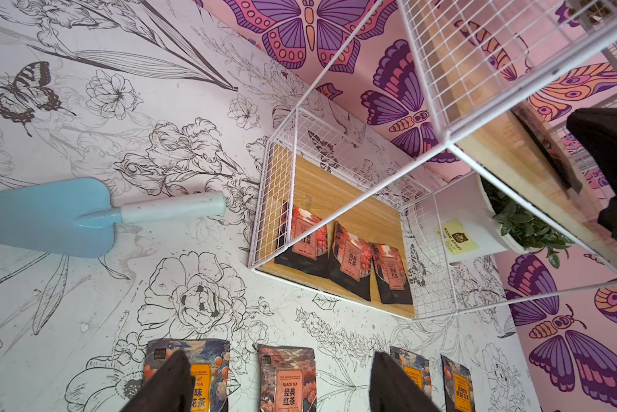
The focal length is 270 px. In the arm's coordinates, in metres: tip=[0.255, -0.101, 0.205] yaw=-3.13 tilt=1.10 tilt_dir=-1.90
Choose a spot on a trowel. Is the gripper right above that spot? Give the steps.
Trowel: pixel (46, 216)
Where the gripper would land: (160, 375)
Error right in the image ≈ -0.117 m
Error up in the image ≈ 0.109 m
Image right, in the arm's axes = (cos(yaw), sin(yaw)) = (cos(-3.13), sin(-3.13)) = (-1.000, -0.012)
Image up, in the arm's axes = (-sin(yaw), cos(yaw)) = (0.012, -1.000)
Move = error right · image right + error up · image up = -0.117 · (-1.000, -0.012) + 0.109 · (0.012, -1.000) = (0.118, -0.108) m
Target = tip + move = (0.255, -0.101) + (0.118, -0.108) = (0.373, -0.209) m
Length of the move = √(0.118² + (-0.108)²) = 0.160 m
Lined up (within 0.02 m)? 0.160 ≥ 0.02, so no
